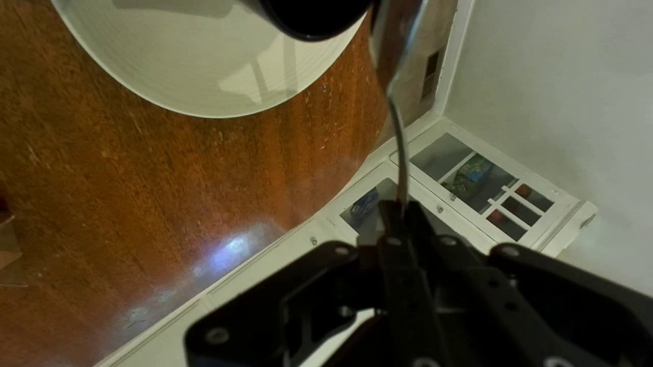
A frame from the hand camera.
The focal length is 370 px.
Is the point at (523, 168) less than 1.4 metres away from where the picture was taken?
Nope
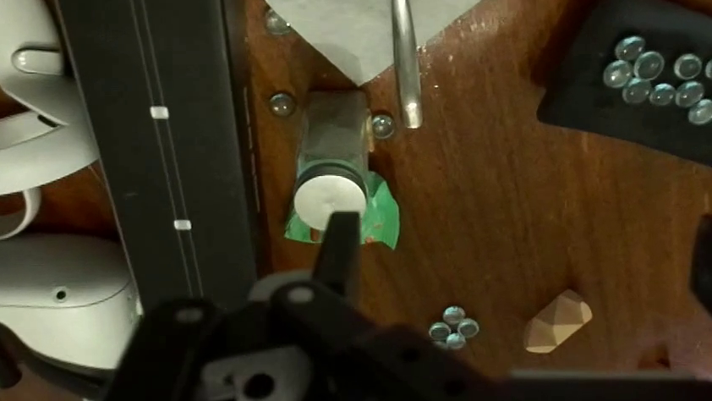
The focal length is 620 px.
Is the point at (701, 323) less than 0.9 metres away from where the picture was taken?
Yep
